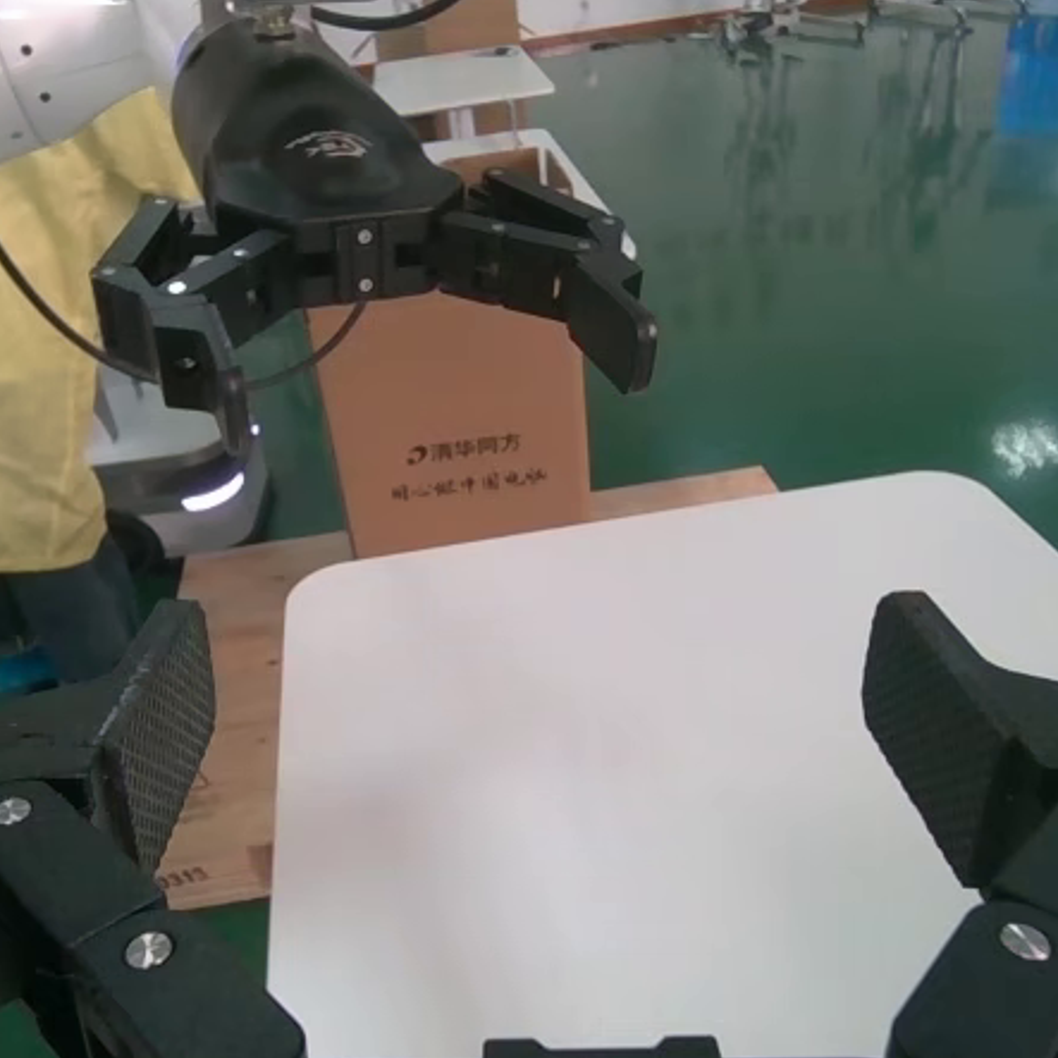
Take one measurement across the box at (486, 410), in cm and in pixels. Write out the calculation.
Real size ≈ 38.3 cm
Opposite edges: (331, 436), (583, 395)
Size in pixels = sqrt((583 - 331)^2 + (436 - 395)^2) = 255 px
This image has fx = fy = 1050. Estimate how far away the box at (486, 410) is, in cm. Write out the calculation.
Distance from the camera = focal length * real size / size in pixels = 1050 * 38.3 / 255 = 157.7 cm
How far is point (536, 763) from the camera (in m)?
0.637
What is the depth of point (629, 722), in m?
0.662
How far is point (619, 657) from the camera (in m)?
0.716
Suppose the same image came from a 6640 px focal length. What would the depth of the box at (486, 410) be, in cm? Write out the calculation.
Distance from the camera = focal length * real size / size in pixels = 6640 * 38.3 / 255 = 997.3 cm
